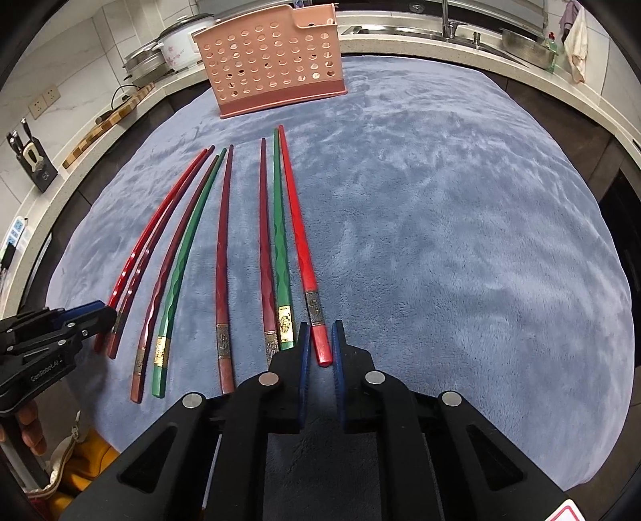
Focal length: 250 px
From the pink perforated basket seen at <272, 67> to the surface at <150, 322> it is 31.4 cm.
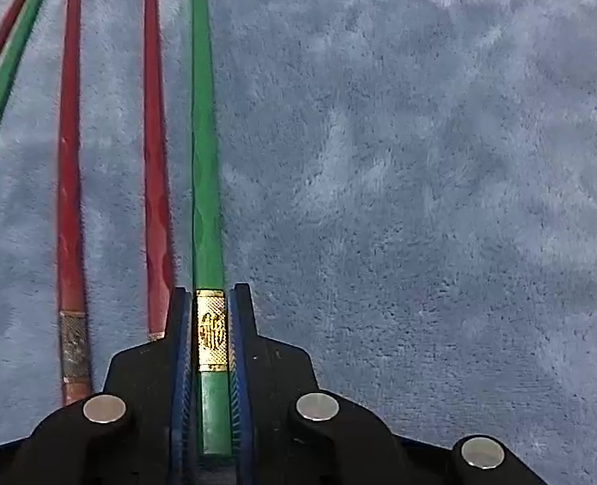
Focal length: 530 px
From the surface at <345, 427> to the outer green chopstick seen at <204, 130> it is 11.2 cm.
